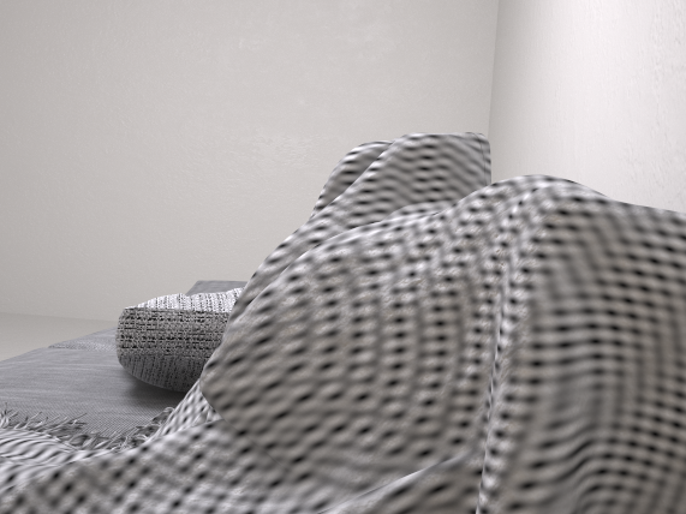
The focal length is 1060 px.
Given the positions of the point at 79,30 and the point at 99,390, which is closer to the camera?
the point at 99,390

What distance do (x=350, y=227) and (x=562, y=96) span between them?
7.13ft

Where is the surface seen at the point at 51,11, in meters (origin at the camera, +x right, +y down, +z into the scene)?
(-1.92, -1.62, 7.14)

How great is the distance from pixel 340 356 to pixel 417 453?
101 millimetres

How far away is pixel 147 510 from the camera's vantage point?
801 millimetres

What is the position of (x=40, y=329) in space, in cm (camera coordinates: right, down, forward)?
(-174, 41, 639)

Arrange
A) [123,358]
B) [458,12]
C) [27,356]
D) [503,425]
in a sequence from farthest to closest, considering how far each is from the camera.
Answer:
1. [458,12]
2. [27,356]
3. [123,358]
4. [503,425]

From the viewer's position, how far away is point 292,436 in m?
0.85

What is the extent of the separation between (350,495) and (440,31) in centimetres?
641

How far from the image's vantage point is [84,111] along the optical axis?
7142 mm

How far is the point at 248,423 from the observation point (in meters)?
0.87

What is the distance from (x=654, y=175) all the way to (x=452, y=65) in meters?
5.37

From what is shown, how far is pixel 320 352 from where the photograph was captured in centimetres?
85

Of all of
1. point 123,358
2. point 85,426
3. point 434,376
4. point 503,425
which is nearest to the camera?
point 503,425

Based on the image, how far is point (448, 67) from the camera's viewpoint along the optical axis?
6.96 metres

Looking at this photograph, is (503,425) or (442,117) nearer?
(503,425)

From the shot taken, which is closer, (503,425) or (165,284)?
(503,425)

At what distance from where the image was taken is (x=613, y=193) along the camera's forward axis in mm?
2080

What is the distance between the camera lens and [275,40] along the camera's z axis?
277 inches

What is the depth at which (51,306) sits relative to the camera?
7187mm

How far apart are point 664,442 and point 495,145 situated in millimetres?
5367

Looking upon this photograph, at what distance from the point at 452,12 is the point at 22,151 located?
2.97 m

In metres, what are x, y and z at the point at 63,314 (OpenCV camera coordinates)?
(-1.81, 0.36, 7.18)
